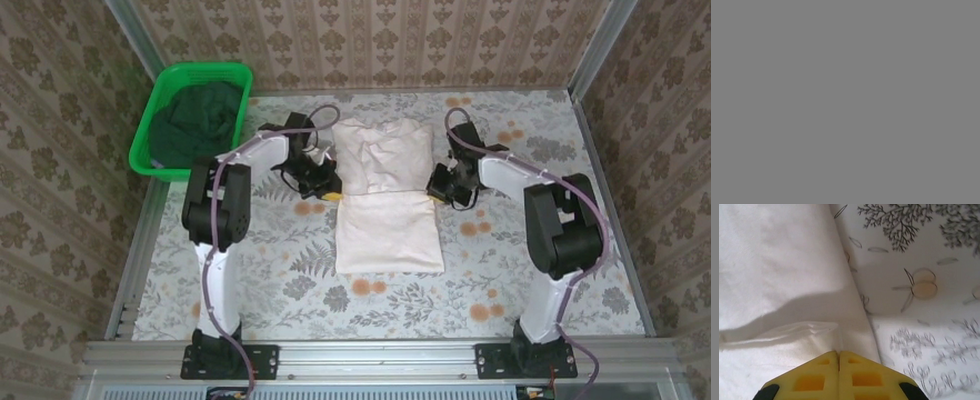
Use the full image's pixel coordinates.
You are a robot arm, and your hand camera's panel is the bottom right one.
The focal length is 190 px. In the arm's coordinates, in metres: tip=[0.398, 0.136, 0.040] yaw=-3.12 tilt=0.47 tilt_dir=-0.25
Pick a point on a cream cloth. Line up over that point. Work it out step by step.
Cream cloth: at (751, 243)
Where the gripper would land: (853, 338)
Gap right in the image ~ -0.068 m
Gap up in the image ~ 0.052 m
Image right, in the arm's axes = (cos(yaw), sin(yaw)) = (cos(-3.12), sin(-3.12)) = (-1.000, -0.022)
Image up, in the arm's axes = (-sin(yaw), cos(yaw)) = (0.022, -1.000)
Move = gap right * image right + gap up * image up = -0.068 * (-1.000, -0.022) + 0.052 * (0.022, -1.000) = (0.069, -0.051) m
New position = tip + move = (0.398, 0.136) + (0.069, -0.051) = (0.467, 0.085) m
Distance to move = sqrt(0.069**2 + (-0.051)**2) = 0.086 m
Lined up before moving (within 0.02 m)? 0.086 >= 0.02, so no
